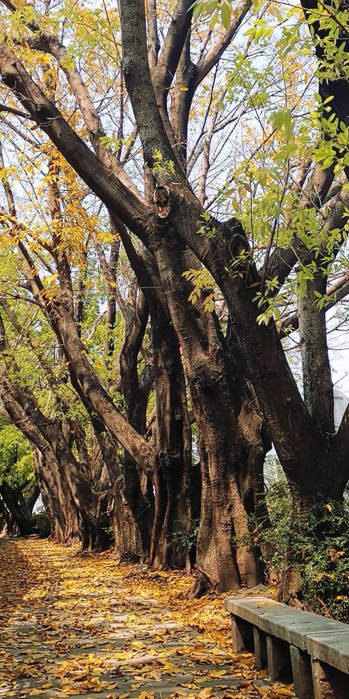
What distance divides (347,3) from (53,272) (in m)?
13.8

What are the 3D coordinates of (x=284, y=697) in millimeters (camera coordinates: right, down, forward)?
(666, 2097, 6489)

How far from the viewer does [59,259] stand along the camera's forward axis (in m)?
17.4

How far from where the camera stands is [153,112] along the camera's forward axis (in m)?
9.54

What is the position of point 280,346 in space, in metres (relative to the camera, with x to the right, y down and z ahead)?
(0.87, -0.03, 8.48)

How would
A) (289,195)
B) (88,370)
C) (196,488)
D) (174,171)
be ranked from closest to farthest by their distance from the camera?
1. (289,195)
2. (174,171)
3. (196,488)
4. (88,370)

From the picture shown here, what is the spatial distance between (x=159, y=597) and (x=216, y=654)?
4757 millimetres

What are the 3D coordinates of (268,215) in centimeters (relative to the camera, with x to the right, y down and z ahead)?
(72, -102, 780)

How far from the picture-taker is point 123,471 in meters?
19.3

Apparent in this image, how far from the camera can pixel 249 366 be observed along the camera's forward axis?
847 centimetres

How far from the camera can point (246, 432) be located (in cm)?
1156

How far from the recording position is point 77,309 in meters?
22.6

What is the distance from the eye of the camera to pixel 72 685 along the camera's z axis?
739 centimetres

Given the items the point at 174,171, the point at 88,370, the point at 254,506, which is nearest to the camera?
the point at 174,171

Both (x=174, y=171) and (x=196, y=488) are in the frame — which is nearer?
(x=174, y=171)

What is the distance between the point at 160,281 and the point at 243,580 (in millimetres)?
3385

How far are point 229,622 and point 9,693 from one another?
2.71 metres

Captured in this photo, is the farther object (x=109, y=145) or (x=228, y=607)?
(x=109, y=145)

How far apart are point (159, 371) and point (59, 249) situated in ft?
11.7

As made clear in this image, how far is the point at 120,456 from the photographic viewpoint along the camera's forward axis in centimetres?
2005

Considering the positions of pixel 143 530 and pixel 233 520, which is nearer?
pixel 233 520

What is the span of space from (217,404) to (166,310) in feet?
6.69

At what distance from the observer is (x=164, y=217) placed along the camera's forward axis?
384 inches
